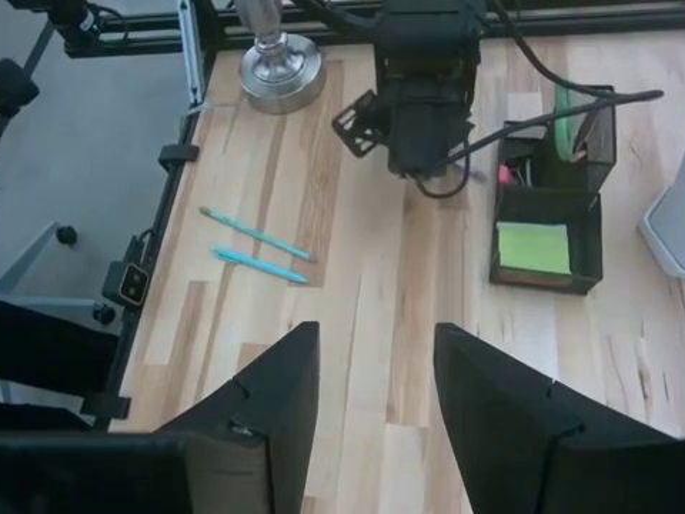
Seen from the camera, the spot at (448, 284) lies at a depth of 0.543 m.
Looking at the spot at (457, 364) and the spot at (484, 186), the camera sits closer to the spot at (457, 364).
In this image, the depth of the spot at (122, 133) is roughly 1.887 m.
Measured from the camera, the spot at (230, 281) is 0.584 m away.
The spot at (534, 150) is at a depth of 0.568 m.
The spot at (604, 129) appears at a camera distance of 0.493 m.
